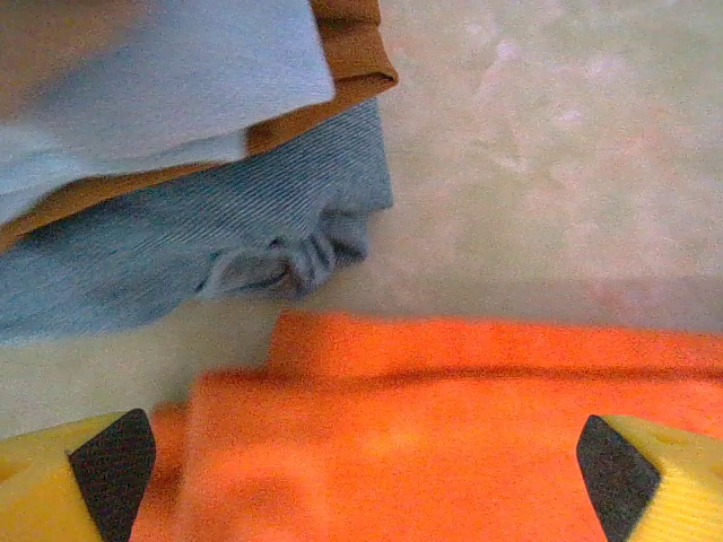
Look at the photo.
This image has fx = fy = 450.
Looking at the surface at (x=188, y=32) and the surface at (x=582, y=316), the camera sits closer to the surface at (x=188, y=32).
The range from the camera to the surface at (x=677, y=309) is 17.7cm.
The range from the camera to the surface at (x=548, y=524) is 14.5cm.
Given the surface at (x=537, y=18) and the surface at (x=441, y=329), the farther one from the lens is the surface at (x=537, y=18).
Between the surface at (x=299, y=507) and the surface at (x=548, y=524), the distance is 8.2cm.
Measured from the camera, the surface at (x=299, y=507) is 13.2cm away.
